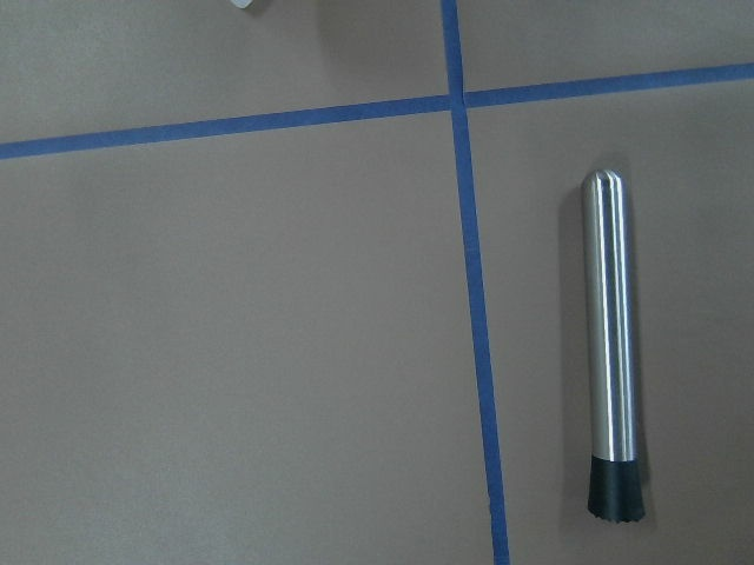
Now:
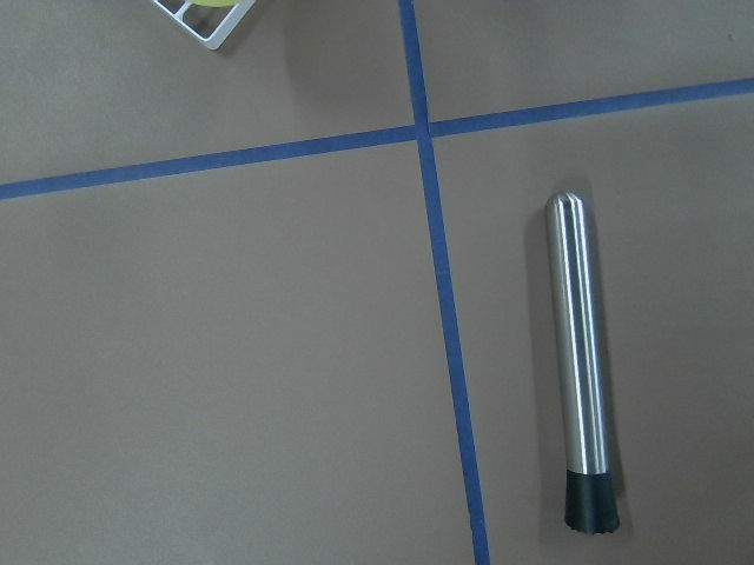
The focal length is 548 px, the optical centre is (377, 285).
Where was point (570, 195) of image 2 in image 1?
[609, 173]
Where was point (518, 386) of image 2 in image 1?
[545, 369]
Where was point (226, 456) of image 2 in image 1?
[242, 429]
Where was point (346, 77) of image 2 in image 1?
[380, 41]
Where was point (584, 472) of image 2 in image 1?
[611, 459]
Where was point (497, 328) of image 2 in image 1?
[526, 309]
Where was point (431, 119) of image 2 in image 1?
[467, 89]
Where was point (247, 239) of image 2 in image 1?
[271, 207]
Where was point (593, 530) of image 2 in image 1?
[617, 518]
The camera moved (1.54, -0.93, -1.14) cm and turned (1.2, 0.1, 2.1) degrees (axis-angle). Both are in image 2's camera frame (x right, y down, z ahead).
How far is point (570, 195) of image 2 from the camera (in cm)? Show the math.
Same point in image 1: (609, 173)
Lens distortion: small
Without the rotation = (609, 173) rotated by (-1.2, -0.1, -2.1) degrees = (603, 177)
Shift in x = 603 - 570 = 33 px
Pixels from centre = 603 - 377 = 226 px
Depth = (focal length × move right - pixels from centre × move ahead) / shift = (548 × 1.54 - 226 × (-1.14)) / 33 = (843.92 - (-257.64)) / 33 = 1101.56 / 33 = 33.4 cm
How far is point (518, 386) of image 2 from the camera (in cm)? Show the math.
Same point in image 1: (545, 369)
Lens distortion: small
Without the rotation = (545, 369) rotated by (-1.2, -0.1, -2.1) degrees = (548, 375)
Shift in x = 548 - 518 = 30 px
Pixels from centre = 548 - 377 = 171 px
Depth = (focal length × move right - pixels from centre × move ahead) / shift = (548 × 1.54 - 171 × (-1.14)) / 30 = (843.92 - (-194.94)) / 30 = 1038.86 / 30 = 34.6 cm
